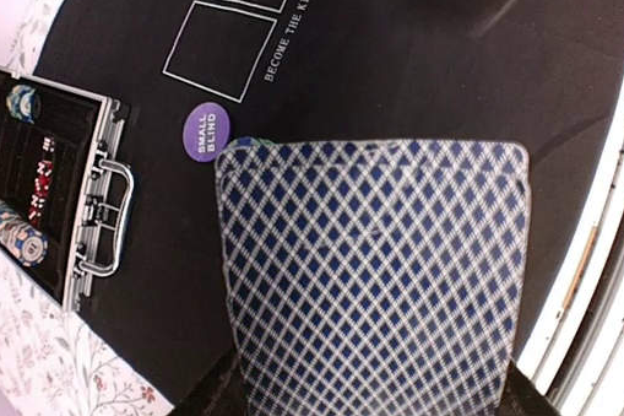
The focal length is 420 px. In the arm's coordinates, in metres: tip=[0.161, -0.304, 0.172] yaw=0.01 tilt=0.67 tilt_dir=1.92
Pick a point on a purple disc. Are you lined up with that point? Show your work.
Purple disc: pixel (205, 133)
Going straight down, the gripper lands at: (366, 358)
Gap right in the image ≈ -0.173 m
Gap up in the image ≈ 0.102 m
Image right, in the arm's axes = (cos(yaw), sin(yaw)) = (cos(0.01), sin(0.01)) = (1.000, 0.010)
Image up, in the arm's axes = (-sin(yaw), cos(yaw)) = (-0.010, 1.000)
Move = gap right × image right + gap up × image up = -0.173 × (1.000, 0.010) + 0.102 × (-0.010, 1.000) = (-0.174, 0.100) m
Target = tip + move = (0.161, -0.304) + (-0.174, 0.100) = (-0.013, -0.204) m
Distance to move = √((-0.174)² + 0.100²) = 0.201 m
Lined up (within 0.02 m)? 0.201 ≥ 0.02, so no
